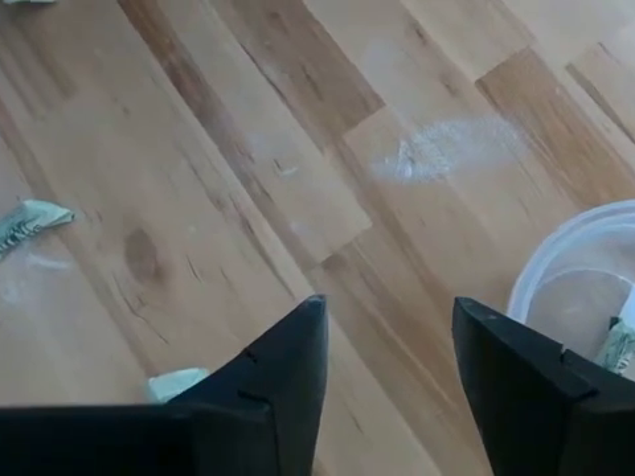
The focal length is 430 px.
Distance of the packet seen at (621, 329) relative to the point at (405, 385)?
10.4 cm
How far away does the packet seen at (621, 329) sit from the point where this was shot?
18.9 cm
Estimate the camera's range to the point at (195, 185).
23.8 cm
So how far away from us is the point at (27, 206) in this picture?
24.9 cm
